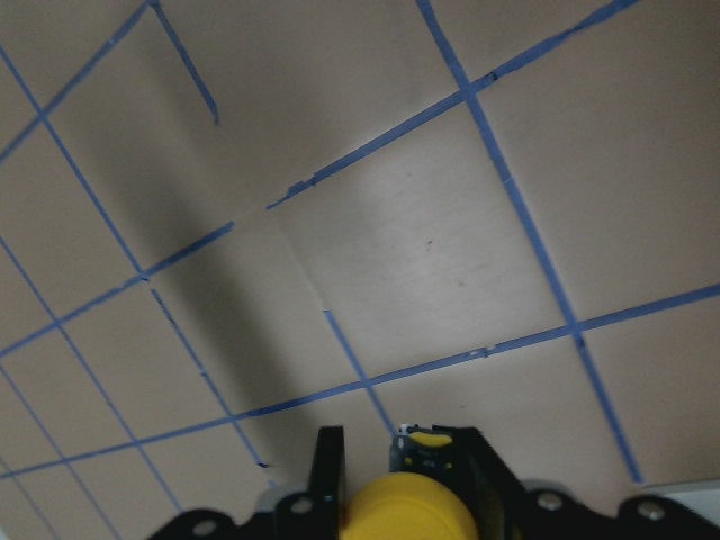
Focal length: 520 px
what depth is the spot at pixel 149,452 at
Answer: 70.0 cm
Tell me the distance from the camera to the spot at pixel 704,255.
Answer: 41.4 cm
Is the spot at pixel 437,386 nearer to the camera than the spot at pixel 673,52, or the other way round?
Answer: The spot at pixel 673,52
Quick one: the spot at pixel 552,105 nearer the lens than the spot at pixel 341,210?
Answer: Yes
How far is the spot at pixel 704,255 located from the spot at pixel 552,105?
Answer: 17.0 cm
